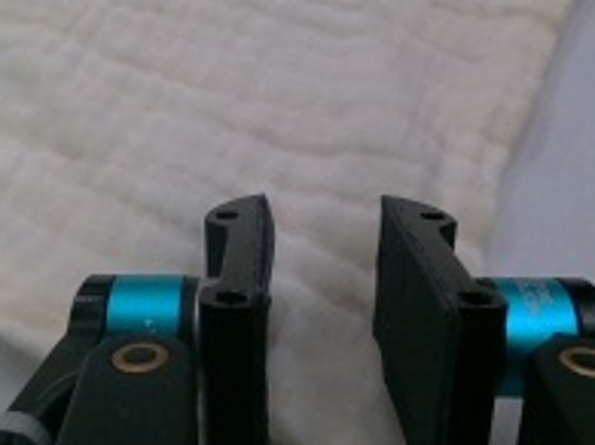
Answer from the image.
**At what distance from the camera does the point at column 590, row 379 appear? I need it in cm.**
6.9 cm

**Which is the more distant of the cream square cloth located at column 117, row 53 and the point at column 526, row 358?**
the cream square cloth located at column 117, row 53

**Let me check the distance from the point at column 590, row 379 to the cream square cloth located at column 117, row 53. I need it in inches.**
4.4 in

